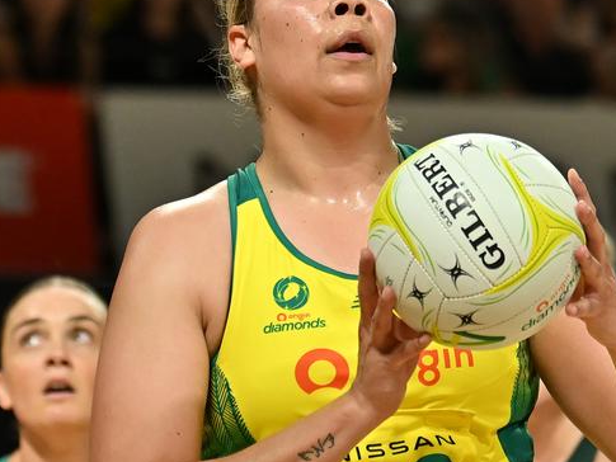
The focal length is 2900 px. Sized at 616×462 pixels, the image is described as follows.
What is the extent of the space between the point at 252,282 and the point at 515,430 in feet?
1.74

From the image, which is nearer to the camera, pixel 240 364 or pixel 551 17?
pixel 240 364

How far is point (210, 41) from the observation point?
1177 centimetres

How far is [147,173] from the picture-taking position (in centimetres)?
1126

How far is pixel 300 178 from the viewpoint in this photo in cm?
529

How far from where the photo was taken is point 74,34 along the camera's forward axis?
11491mm

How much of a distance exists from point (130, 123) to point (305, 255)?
6.29 meters

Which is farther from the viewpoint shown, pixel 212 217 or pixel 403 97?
pixel 403 97

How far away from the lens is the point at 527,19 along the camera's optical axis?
13.5 meters

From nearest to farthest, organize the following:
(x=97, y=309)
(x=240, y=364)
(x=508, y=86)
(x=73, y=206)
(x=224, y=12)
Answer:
(x=240, y=364) → (x=224, y=12) → (x=97, y=309) → (x=73, y=206) → (x=508, y=86)

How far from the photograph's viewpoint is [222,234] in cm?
502

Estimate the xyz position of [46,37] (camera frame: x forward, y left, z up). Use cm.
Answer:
(1141, 103, 76)

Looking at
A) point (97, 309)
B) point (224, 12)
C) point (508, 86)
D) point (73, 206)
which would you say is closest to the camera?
point (224, 12)

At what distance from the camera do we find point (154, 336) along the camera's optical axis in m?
4.75

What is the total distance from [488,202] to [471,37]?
9.11 metres

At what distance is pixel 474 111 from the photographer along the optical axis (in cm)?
1183

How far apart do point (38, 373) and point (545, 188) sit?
3.67 metres

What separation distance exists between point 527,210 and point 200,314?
0.80m

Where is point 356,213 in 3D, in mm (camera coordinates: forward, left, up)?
(5226, -87, 31)

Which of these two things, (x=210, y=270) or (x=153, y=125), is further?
(x=153, y=125)

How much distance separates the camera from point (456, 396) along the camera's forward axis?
4828 millimetres

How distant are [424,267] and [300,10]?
41.7 inches

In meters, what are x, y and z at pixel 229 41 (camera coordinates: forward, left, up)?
(5.57, 0.15, 0.36)
